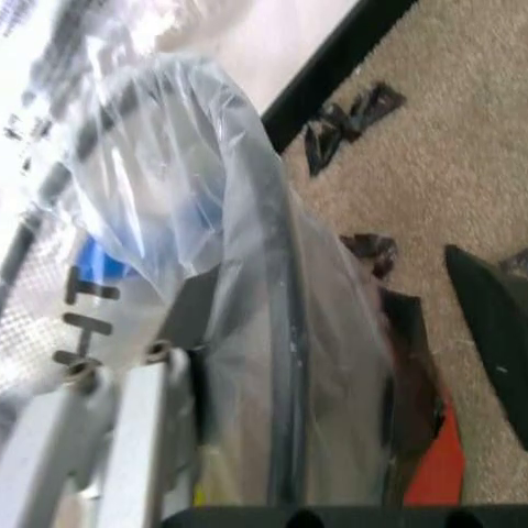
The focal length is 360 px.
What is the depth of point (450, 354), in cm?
31.4
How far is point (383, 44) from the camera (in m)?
0.423
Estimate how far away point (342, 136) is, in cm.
42.9
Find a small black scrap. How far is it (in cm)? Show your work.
Pixel: (333, 125)
Opposite edges: (330, 103), (359, 138)
Span in pixels = √((359 − 330)² + (138 − 103)²) = 45 px
Real span ≈ 5.6 cm
Distance = focal length × real span ÷ span in pixels = 360 × 5.6 ÷ 45 = 44.8 cm
